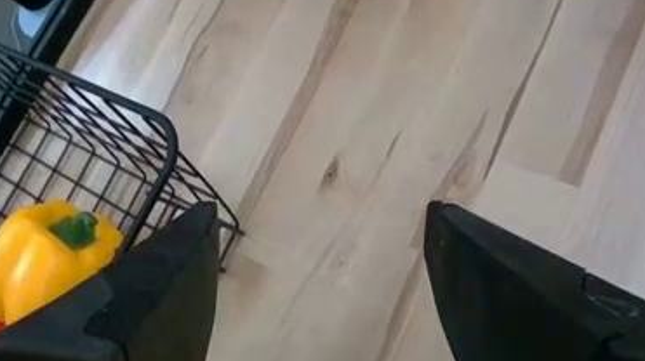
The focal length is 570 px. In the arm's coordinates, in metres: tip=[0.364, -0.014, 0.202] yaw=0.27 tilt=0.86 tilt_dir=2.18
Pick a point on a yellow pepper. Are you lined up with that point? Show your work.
Yellow pepper: pixel (53, 243)
Spot straight below the gripper: (444, 331)
Offset right in the image ≈ -0.210 m
Offset up in the image ≈ 0.051 m
Image right, in the arm's axes = (cos(yaw), sin(yaw)) = (cos(0.27), sin(0.27)) = (0.964, 0.267)
Image up, in the arm's axes = (-sin(yaw), cos(yaw)) = (-0.267, 0.964)
Move = offset right · image right + offset up · image up = -0.210 · (0.964, 0.267) + 0.051 · (-0.267, 0.964) = (-0.216, -0.007) m
Goal = tip + move = (0.364, -0.014) + (-0.216, -0.007) = (0.148, -0.021) m
Distance to move = √((-0.216)² + (-0.007)²) = 0.216 m
Lined up (within 0.02 m)? 0.216 ≥ 0.02, so no
